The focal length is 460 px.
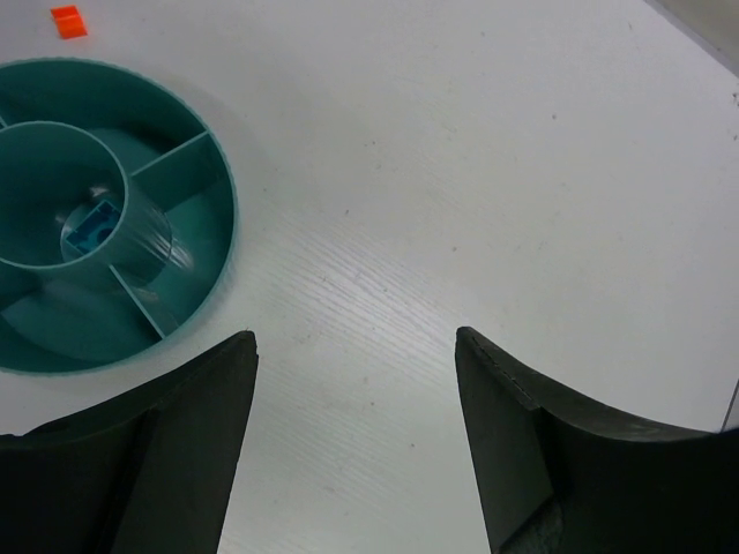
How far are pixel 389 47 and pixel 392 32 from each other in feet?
0.046

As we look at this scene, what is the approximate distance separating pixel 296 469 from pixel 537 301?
220 mm

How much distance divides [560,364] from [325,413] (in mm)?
189

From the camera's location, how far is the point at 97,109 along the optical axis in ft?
0.825

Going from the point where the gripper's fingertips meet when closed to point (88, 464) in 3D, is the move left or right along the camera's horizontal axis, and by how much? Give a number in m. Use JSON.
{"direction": "left", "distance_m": 0.033}

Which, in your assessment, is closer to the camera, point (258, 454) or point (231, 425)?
point (231, 425)

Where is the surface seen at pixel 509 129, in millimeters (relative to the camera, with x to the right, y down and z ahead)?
(115, -125, 378)

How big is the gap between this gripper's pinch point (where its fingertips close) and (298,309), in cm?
17.4

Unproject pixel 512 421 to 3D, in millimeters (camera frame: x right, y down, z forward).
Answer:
(28, 28, 89)

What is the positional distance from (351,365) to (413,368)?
0.046 metres

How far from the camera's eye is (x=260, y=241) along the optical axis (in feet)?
1.040

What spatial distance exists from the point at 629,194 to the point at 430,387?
0.249 m

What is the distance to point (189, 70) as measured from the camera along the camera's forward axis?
0.322m

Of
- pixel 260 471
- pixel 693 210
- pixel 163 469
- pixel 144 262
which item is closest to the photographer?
pixel 163 469

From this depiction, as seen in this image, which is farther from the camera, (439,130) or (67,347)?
(439,130)

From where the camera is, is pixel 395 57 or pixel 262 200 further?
pixel 395 57

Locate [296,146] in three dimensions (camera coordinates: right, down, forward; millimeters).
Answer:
(-55, -98, 333)

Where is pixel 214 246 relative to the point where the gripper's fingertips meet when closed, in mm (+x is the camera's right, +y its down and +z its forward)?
(-95, -41, 141)

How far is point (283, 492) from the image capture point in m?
0.298

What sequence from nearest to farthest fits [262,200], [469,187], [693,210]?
1. [262,200]
2. [469,187]
3. [693,210]

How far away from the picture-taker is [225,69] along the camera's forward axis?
32.8 cm

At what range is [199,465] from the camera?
0.099 meters

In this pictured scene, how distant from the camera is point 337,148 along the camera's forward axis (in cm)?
34.0

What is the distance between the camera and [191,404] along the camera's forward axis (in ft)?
0.311

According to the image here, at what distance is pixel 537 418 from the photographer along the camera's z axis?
0.253 ft

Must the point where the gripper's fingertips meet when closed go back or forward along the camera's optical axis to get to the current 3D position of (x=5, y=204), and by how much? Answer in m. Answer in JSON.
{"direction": "forward", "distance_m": 0.053}

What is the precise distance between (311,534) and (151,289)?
18.9 centimetres
